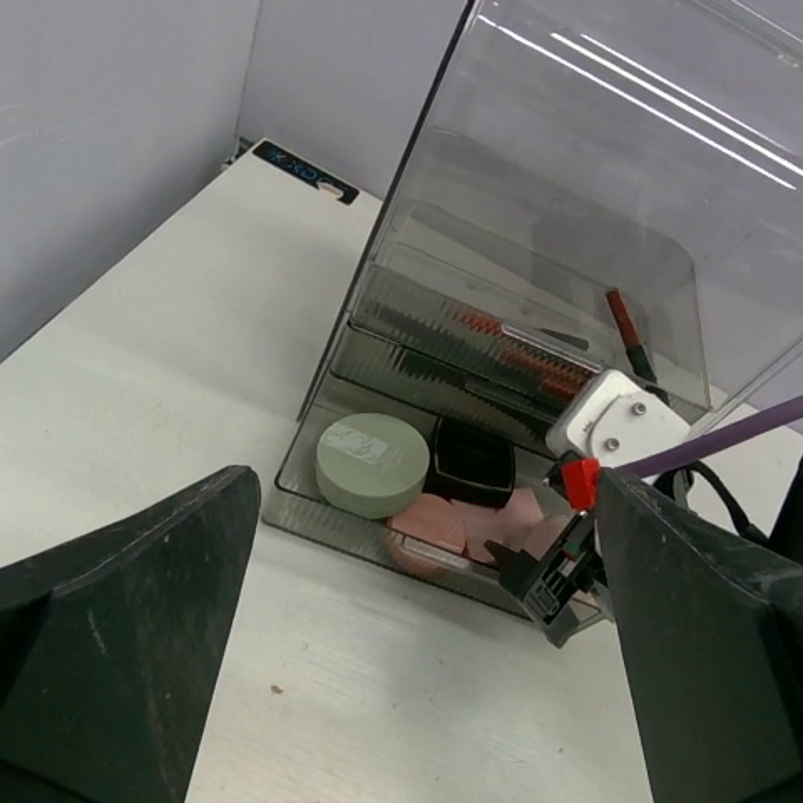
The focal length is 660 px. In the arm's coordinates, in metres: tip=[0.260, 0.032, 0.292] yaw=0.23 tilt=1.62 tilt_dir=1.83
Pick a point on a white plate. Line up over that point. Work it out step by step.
White plate: pixel (624, 420)
Where the gripper would land: (213, 769)
Error right in the image ~ 0.107 m
Error up in the image ~ 0.095 m
Image right, in the arm's axes = (cos(yaw), sin(yaw)) = (cos(0.23), sin(0.23)) = (0.974, 0.228)
Image up, in the arm's axes = (-sin(yaw), cos(yaw)) = (-0.228, 0.974)
Move = error right * image right + error up * image up = 0.107 * (0.974, 0.228) + 0.095 * (-0.228, 0.974) = (0.083, 0.117) m
New position = tip + move = (0.260, 0.032) + (0.083, 0.117) = (0.343, 0.149) m
Length of the move = sqrt(0.083**2 + 0.117**2) = 0.143 m
Lined up before the move (within 0.02 m)? 0.143 >= 0.02, so no
